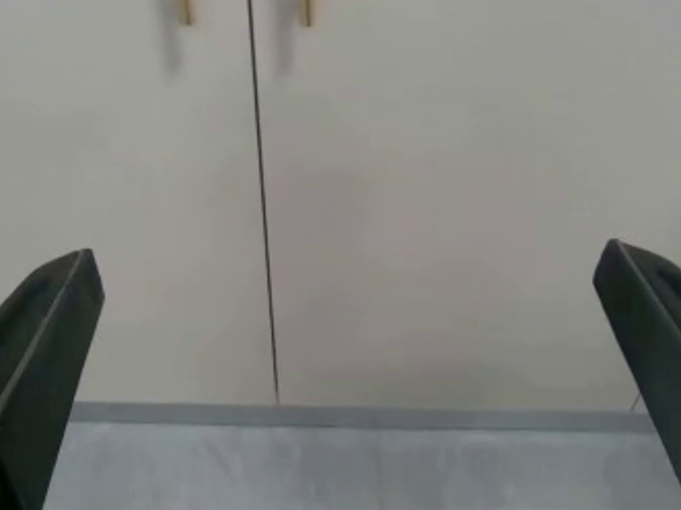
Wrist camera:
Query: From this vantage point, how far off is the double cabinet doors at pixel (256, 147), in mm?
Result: about 517 millimeters
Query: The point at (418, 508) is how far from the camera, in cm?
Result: about 73.6 centimeters
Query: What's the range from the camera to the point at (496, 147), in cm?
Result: about 52.6 centimeters
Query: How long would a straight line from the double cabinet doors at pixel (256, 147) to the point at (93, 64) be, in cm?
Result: about 12.8 centimeters
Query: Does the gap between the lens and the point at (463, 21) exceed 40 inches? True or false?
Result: false
